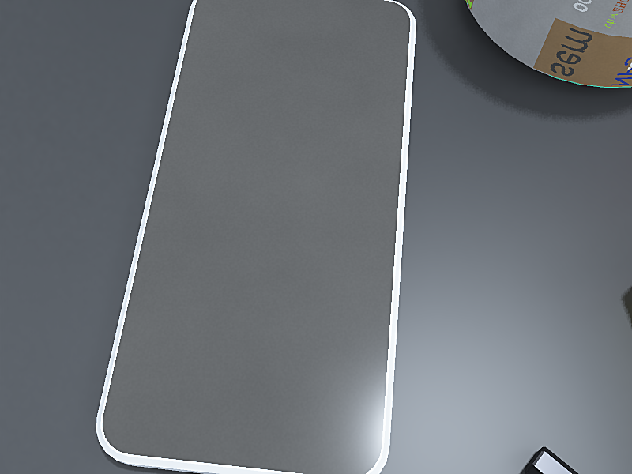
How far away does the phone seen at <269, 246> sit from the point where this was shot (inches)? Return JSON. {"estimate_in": 7.7}
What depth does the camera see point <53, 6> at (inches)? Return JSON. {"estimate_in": 9.5}
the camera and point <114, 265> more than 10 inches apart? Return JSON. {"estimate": false}
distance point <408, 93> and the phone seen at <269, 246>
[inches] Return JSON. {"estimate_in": 2.6}
